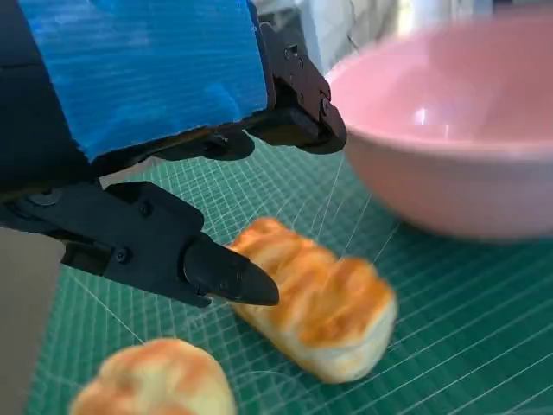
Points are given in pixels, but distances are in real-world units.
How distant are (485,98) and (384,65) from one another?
9.1cm

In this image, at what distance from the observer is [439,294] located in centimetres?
19.6

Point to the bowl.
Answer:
(458, 139)

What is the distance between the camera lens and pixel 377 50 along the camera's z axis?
27.7 centimetres

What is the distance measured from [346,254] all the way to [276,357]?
0.09m

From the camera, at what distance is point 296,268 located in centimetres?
17.9

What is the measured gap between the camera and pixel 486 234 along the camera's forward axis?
181 millimetres

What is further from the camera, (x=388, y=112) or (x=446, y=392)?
(x=388, y=112)

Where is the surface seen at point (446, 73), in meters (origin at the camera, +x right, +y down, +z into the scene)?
(0.148, -0.117, 0.290)

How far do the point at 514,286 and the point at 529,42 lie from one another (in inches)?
7.56

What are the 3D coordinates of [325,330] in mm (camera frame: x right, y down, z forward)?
(23, 56, 155)

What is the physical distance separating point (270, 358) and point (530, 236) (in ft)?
0.52

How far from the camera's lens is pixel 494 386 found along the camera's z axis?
153mm

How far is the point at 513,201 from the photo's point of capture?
0.15 metres

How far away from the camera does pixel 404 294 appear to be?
202mm

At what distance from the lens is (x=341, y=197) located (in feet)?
0.95

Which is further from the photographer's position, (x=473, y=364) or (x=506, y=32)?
(x=506, y=32)
